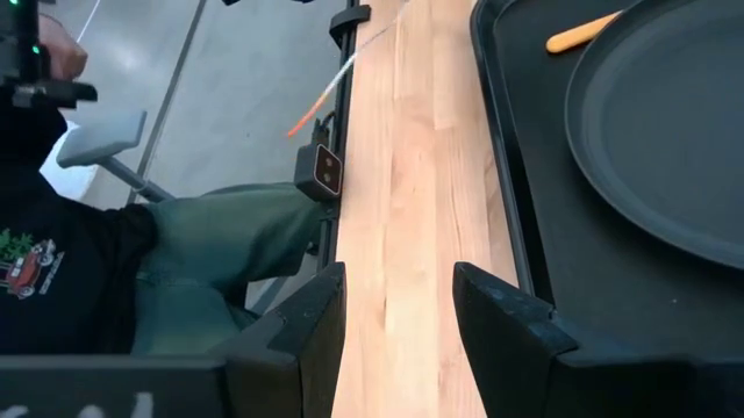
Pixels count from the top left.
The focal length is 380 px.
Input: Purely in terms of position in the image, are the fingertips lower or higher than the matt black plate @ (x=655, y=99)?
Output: lower
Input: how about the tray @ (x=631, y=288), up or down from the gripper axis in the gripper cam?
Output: down
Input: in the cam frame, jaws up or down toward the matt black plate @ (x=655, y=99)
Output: up
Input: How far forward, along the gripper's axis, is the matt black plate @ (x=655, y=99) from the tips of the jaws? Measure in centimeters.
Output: 21.5
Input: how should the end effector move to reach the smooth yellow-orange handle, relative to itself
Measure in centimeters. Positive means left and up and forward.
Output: [-18.1, 9.0, 29.5]
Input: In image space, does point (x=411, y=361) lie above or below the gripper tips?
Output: below
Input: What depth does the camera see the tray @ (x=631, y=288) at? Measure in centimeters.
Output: 25.9
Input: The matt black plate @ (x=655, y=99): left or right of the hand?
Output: right
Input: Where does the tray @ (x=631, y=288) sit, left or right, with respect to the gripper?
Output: right
